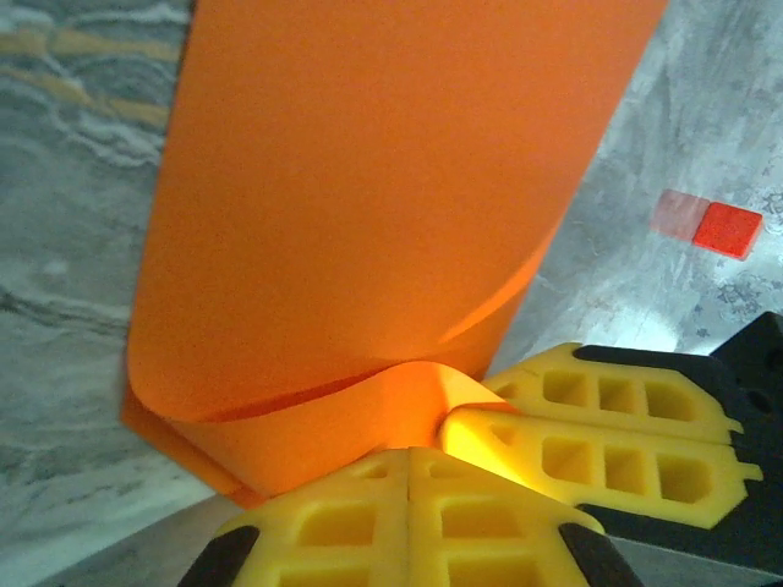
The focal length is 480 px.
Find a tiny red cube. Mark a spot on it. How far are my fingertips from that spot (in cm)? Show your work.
Where the fingertips would meet: pixel (404, 474), depth: about 9.3 cm
Tiny red cube: pixel (729, 229), depth: about 30.6 cm
Ahead = object depth - fingertip depth = 30.6 - 9.3 = 21.3 cm
Right of the fingertips: about 21.3 cm
Down from the fingertips: about -7.7 cm
Total distance = sqrt(ahead^2 + right^2 + down^2) = sqrt(21.3^2 + 21.3^2 + (-7.7)^2) = 31.1 cm
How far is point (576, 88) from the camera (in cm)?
10.8
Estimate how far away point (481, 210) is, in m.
0.100
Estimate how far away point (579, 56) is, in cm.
10.3
